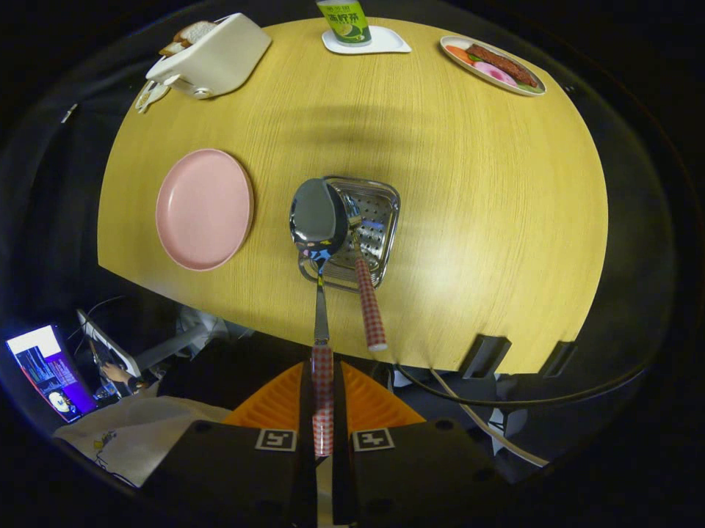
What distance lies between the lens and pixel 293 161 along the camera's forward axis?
286 millimetres

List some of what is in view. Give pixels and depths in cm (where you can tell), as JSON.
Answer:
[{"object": "spoon", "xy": [318, 220], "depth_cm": 14.2}, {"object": "wooden table", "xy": [481, 220], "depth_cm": 26.2}, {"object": "cable", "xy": [474, 399]}, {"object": "pink plate", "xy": [205, 209], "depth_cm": 31.4}, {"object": "lit screen", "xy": [47, 369]}, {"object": "white coaster", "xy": [385, 41]}]

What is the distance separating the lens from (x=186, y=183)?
0.306 metres

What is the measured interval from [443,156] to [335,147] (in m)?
0.136

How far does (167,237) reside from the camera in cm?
32.1

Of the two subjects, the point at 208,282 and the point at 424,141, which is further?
the point at 208,282

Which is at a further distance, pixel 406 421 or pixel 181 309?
pixel 181 309

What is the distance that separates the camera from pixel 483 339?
0.273 meters

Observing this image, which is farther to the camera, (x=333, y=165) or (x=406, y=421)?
(x=333, y=165)

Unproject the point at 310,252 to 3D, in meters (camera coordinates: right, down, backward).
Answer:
(-0.026, -0.008, -0.146)

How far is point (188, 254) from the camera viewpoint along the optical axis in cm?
33.0

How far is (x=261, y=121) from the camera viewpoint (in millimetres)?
281

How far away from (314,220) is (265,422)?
0.411ft

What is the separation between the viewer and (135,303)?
859 millimetres

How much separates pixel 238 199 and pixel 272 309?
0.190 m

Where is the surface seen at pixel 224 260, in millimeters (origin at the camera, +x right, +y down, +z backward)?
(-177, -7, -302)

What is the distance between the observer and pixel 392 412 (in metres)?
0.081

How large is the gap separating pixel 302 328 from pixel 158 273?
31.8 cm
